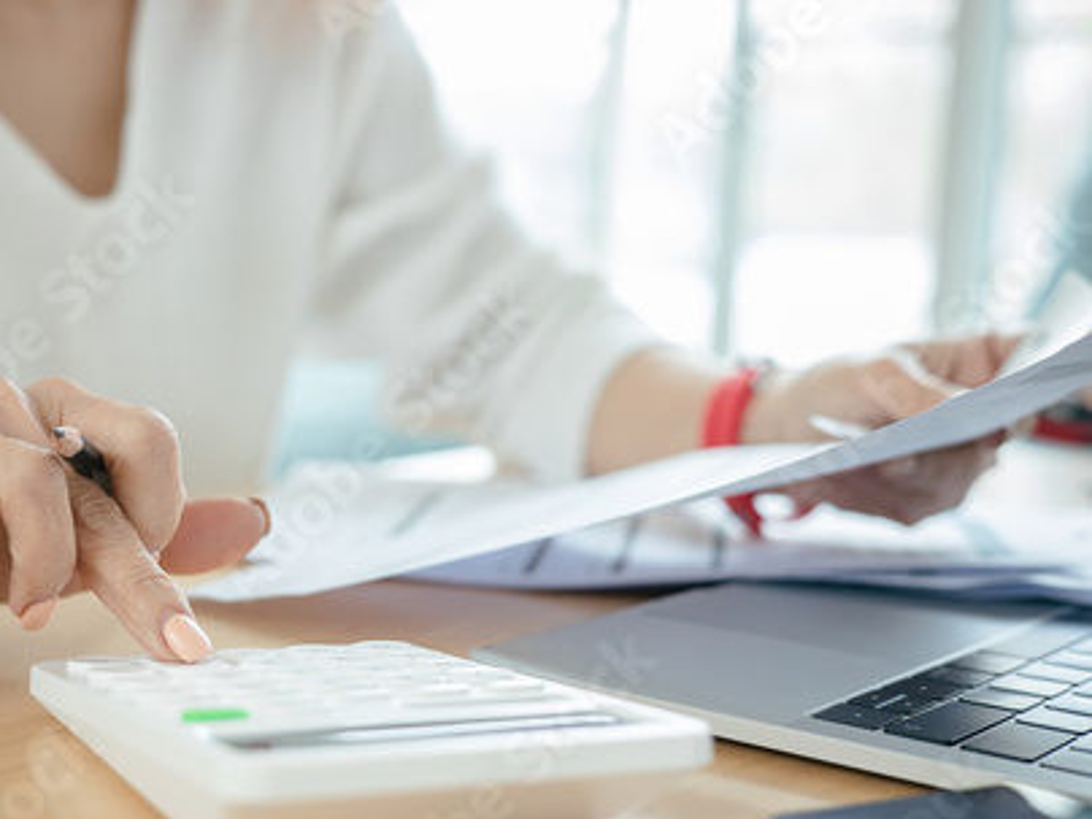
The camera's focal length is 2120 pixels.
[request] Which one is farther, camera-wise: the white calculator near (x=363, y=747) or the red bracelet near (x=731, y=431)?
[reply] The red bracelet, it's more distant.
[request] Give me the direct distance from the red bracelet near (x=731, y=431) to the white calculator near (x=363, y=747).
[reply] 41.2 centimetres
